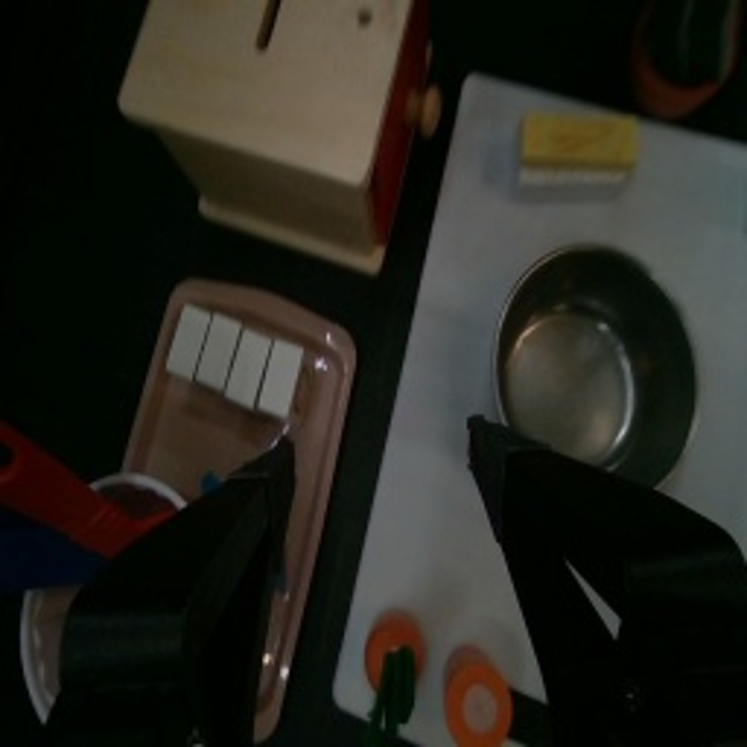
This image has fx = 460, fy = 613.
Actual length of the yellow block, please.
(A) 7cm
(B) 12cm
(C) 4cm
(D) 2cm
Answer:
(A)
